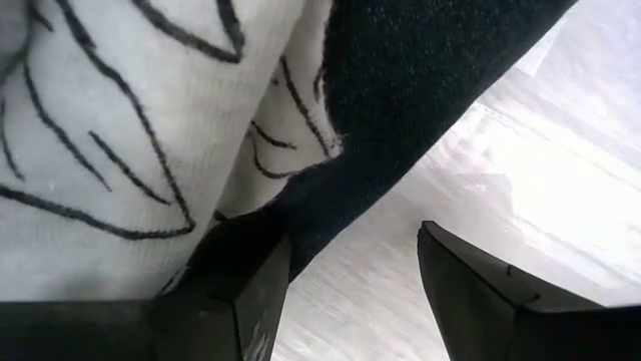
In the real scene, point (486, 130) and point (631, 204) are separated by 5 cm, point to point.
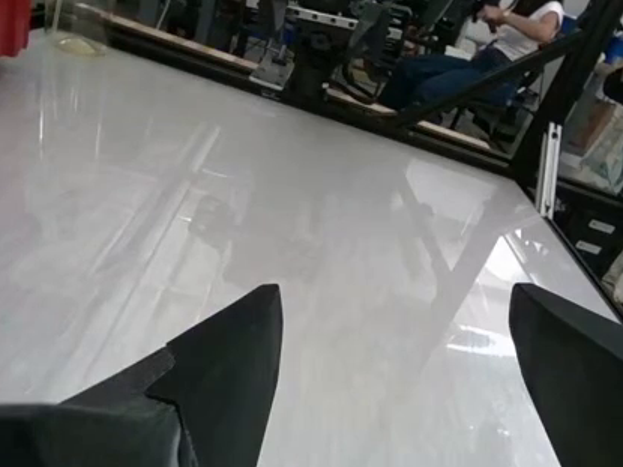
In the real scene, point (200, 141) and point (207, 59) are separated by 29 cm, point to point.
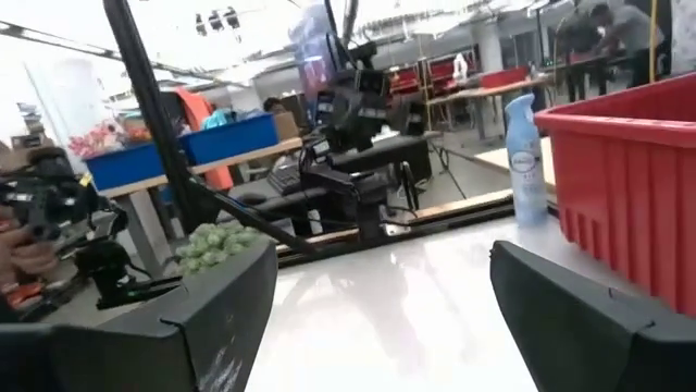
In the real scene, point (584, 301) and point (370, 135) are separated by 57 cm, point to point.
